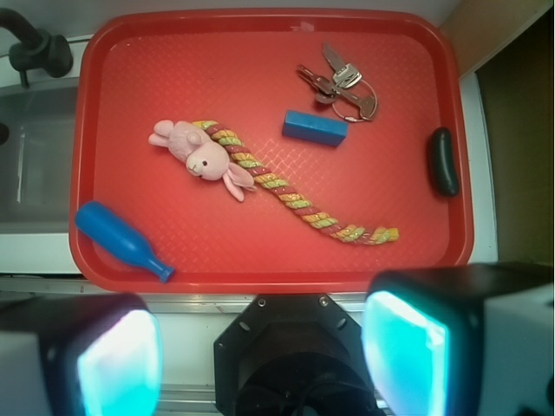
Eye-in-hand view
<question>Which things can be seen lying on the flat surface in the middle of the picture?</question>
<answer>A plush toy, a twisted rope, a bunch of keys, a blue block, a blue bottle-shaped object and a dark elongated object.</answer>
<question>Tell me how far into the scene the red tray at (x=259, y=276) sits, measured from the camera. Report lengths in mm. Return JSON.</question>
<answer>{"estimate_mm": 280}</answer>
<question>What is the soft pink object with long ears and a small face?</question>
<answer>It is a plush toy animal that looks like a bunny.</answer>
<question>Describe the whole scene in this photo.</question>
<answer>A red tray sits by a sink with a dark faucet, holding several small items, including a plush toy, a twisted rope and a bunch of keys. Two blue objects and a dark, rounded, elongated object are on it too. Parts of a dark gripper with glowing cyan areas show along the bottom edge.</answer>
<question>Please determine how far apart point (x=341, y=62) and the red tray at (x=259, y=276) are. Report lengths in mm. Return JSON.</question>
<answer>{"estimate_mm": 241}</answer>
